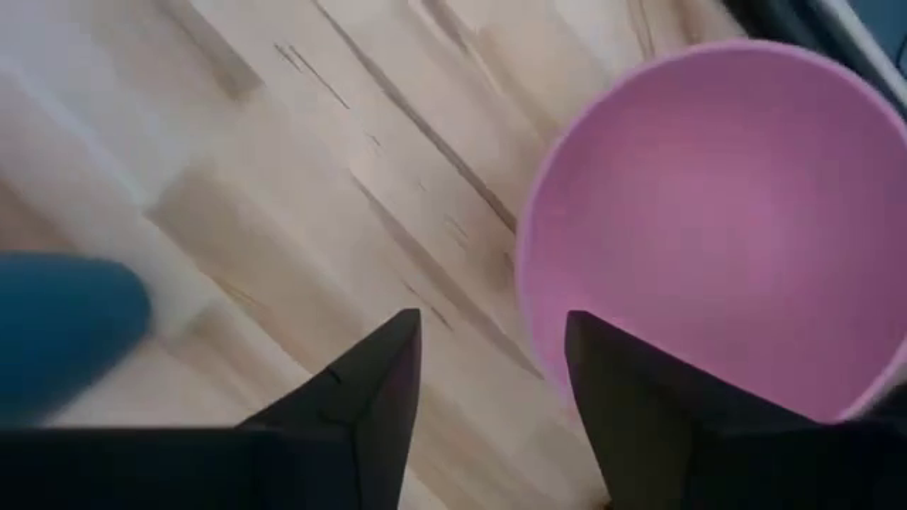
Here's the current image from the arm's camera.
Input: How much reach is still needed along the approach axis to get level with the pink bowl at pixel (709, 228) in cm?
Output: 12.4 cm
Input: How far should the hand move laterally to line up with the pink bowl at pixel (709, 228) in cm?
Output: right: 11.7 cm
